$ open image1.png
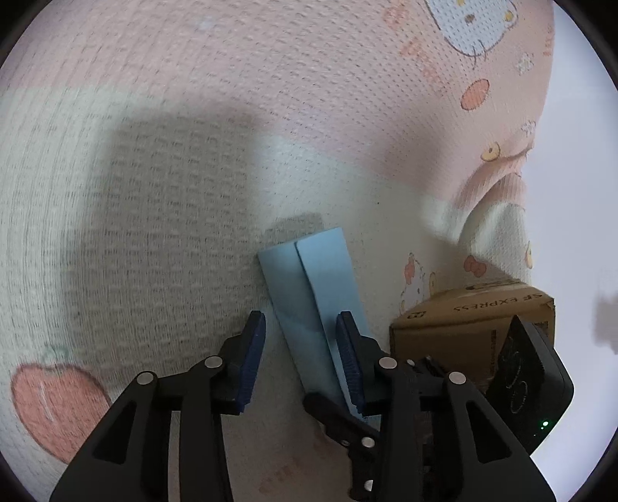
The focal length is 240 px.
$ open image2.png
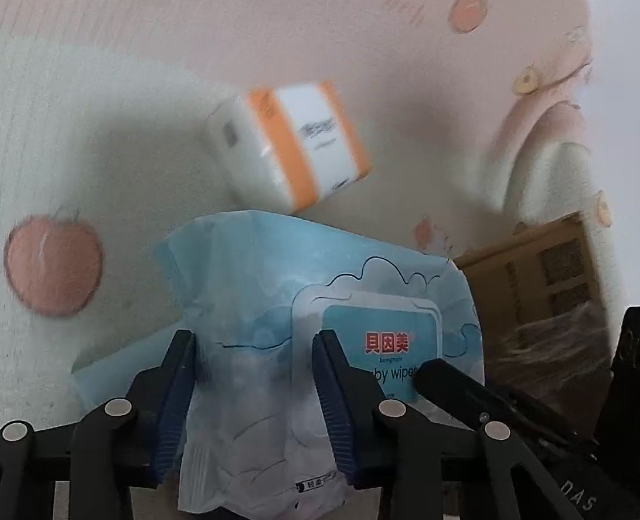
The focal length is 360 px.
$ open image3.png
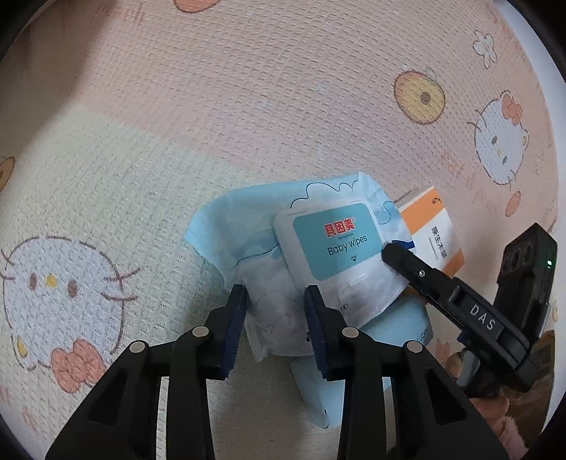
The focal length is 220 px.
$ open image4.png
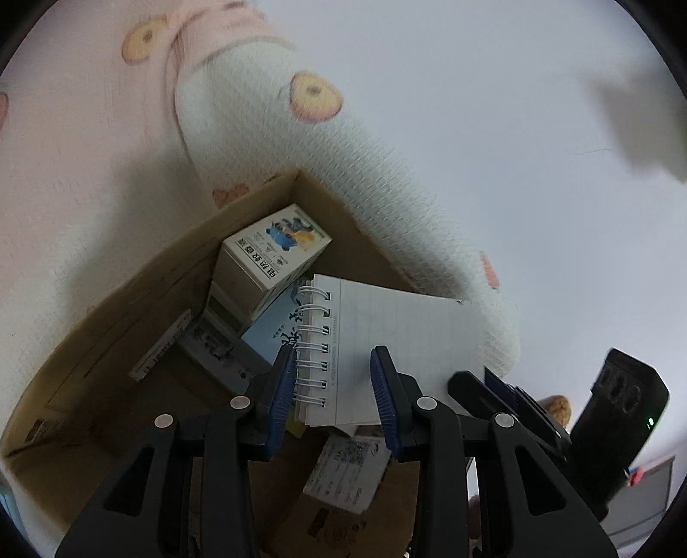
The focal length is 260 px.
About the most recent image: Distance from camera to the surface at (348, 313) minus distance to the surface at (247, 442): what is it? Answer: 0.079 m farther.
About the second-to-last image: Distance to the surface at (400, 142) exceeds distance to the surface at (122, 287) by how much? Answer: Around 0.097 m, I think.
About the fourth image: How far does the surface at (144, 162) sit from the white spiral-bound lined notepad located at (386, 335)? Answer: 0.352 m or so.
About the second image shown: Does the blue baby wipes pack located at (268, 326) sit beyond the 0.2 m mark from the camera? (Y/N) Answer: N
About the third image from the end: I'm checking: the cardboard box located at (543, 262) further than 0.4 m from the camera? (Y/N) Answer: N
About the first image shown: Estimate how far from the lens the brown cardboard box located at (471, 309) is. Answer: Roughly 0.201 m.
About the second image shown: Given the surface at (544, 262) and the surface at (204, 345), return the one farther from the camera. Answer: the surface at (544, 262)
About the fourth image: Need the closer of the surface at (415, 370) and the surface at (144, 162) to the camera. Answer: The surface at (415, 370) is closer to the camera.
